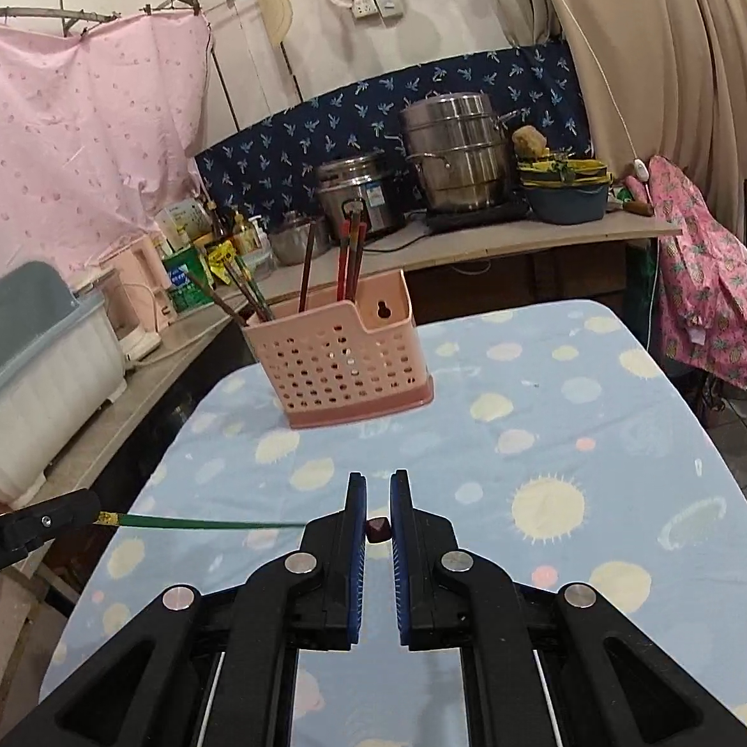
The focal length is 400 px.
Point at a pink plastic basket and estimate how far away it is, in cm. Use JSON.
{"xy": [343, 361], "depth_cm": 43.0}
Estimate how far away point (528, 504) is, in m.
0.300
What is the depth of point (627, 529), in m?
0.246
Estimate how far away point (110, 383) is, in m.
0.586
